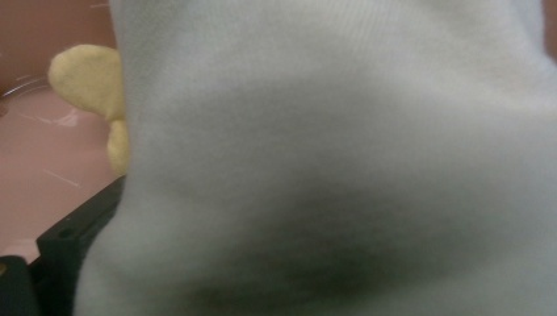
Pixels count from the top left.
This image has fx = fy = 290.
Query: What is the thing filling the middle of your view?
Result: A piece of pale fabric
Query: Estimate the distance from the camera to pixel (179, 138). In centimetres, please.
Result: 5.4 cm
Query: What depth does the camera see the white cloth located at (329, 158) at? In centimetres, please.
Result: 4.9 cm
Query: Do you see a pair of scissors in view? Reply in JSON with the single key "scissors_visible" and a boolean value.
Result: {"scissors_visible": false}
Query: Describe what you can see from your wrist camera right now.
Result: A pale, whitish-grey fabric item is very close to my camera and blocks most of the view. To its left, a rounded yellow piece of soft-looking material sticks out in front of a shiny pinkish surface. A dark part, probably of my gripper, shows at the lower left.
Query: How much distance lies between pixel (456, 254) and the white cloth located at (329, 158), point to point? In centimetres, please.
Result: 3.0 cm
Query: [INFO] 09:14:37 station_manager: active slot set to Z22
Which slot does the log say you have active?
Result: Z22
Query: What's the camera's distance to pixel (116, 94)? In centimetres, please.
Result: 9.3 cm
